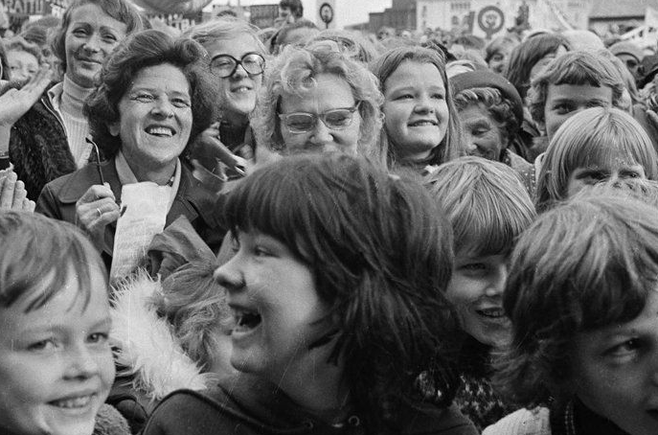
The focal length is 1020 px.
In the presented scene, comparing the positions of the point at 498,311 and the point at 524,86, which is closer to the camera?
the point at 498,311

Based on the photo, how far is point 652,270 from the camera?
2.08 metres

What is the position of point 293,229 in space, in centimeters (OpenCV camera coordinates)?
(-7, 2, 206)

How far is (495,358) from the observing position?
247cm

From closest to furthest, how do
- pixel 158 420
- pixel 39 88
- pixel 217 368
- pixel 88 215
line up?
pixel 158 420 → pixel 217 368 → pixel 88 215 → pixel 39 88

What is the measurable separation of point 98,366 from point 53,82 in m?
3.77

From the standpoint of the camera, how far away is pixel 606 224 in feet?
7.07

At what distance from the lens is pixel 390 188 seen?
2147 mm

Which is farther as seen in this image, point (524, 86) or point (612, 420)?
point (524, 86)

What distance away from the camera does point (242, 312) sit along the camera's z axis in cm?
208

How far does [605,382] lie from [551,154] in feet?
4.86

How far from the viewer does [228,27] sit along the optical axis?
4542mm

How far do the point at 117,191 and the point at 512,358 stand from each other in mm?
1780

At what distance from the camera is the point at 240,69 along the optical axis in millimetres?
4481

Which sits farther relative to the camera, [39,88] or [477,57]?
[477,57]

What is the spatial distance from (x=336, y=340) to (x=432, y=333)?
0.70 feet

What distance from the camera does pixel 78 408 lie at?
206cm

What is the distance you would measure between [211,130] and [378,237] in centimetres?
219

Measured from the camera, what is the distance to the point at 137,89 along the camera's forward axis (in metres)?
3.66

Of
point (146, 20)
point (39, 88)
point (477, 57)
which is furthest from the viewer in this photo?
point (477, 57)

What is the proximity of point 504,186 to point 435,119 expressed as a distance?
1033 millimetres

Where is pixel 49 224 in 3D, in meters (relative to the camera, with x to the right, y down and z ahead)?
(-0.60, 0.02, 2.18)

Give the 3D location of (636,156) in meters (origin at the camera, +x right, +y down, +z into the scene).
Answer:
(1.00, -0.20, 3.38)
